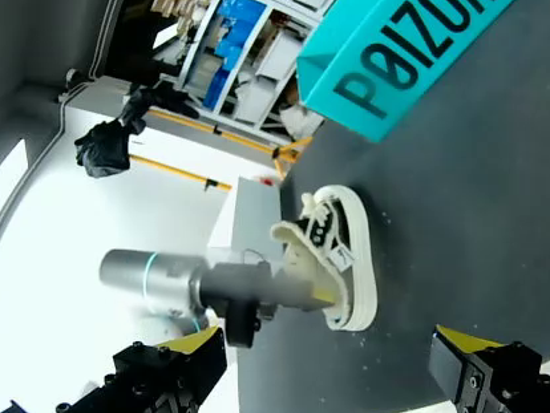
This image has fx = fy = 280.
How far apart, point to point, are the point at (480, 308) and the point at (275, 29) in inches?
95.3 inches
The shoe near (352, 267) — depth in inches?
14.9 inches
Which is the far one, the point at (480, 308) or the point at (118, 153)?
the point at (118, 153)
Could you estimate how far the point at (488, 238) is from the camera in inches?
8.8 inches
